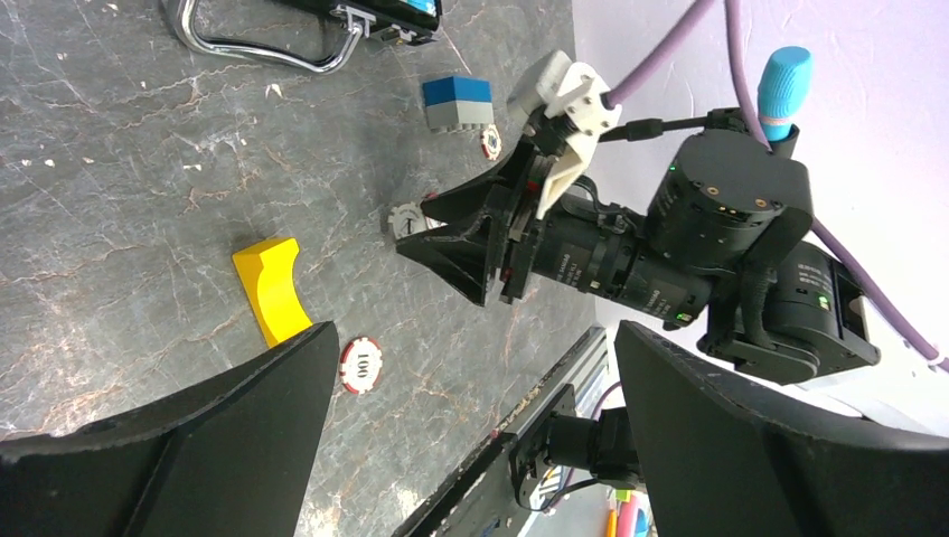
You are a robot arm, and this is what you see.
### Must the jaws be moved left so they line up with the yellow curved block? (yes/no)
yes

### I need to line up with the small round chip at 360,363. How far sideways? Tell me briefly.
Something like 0.084 m left.

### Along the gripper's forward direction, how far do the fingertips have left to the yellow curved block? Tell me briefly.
0.086 m along the approach axis.

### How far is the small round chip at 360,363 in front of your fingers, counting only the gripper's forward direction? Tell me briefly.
0.088 m ahead.

